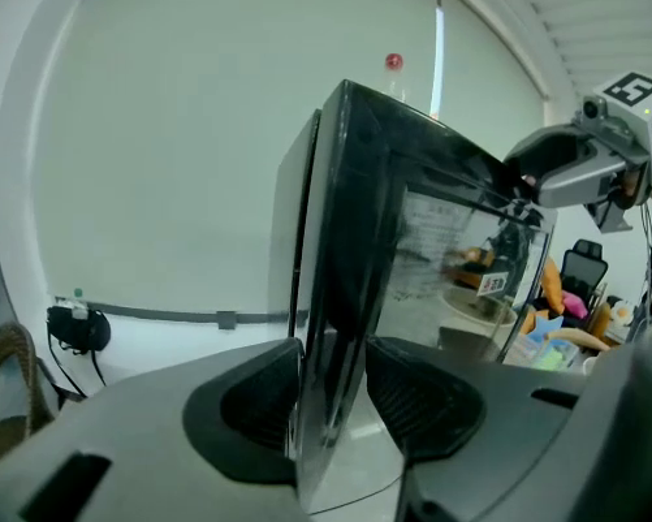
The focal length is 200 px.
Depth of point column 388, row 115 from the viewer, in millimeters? about 76mm
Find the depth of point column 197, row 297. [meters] about 0.727m
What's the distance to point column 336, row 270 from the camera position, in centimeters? about 9.6cm
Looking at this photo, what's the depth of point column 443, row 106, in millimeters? about 712mm
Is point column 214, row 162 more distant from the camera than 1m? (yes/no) no
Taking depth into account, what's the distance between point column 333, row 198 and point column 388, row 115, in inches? about 1.9in
